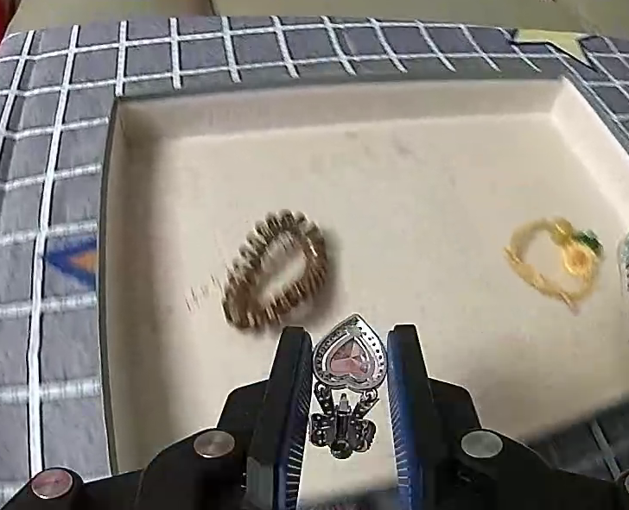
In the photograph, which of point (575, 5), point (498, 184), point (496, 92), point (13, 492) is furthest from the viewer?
point (575, 5)

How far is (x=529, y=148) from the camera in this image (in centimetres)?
31.4

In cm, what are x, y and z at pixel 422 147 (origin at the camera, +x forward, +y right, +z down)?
(30.2, 6.3, -6.2)

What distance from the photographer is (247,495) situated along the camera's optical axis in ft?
0.236

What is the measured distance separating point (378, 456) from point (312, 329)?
0.061 metres

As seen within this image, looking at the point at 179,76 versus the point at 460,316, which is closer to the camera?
the point at 460,316

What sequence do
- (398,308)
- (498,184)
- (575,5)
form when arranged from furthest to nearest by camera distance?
(575,5) > (498,184) > (398,308)

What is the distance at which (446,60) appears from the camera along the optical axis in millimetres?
374

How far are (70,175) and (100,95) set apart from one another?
0.246ft

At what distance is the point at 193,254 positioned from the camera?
9.62 inches

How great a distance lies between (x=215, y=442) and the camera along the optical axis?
0.080m

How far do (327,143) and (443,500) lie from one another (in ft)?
0.814

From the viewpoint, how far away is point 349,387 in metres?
0.123

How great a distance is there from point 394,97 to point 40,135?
0.218 metres

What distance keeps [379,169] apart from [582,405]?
16.2cm

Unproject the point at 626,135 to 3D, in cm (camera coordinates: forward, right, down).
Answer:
(34.2, 23.3, -8.6)

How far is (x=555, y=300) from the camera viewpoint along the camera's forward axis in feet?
0.799

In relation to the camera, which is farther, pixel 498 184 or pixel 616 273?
pixel 498 184

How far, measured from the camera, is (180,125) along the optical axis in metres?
0.285

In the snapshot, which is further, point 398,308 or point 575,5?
point 575,5

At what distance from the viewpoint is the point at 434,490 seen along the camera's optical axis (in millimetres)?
71

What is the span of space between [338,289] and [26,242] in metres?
0.158

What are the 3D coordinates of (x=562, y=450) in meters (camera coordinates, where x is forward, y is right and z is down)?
(0.202, 0.104, 0.087)
